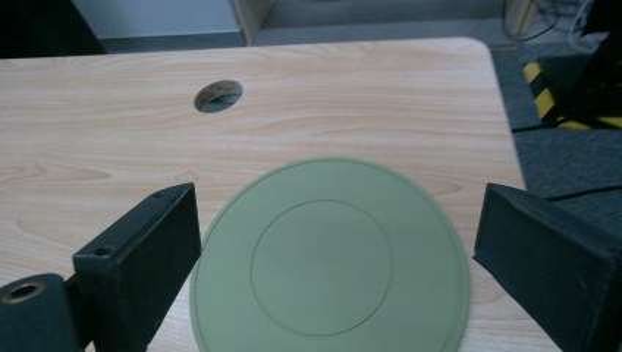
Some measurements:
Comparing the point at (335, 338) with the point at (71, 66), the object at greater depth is the point at (71, 66).
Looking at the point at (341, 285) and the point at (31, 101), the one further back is the point at (31, 101).
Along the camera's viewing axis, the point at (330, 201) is 210 millimeters out.
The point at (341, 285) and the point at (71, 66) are 438 millimeters apart.
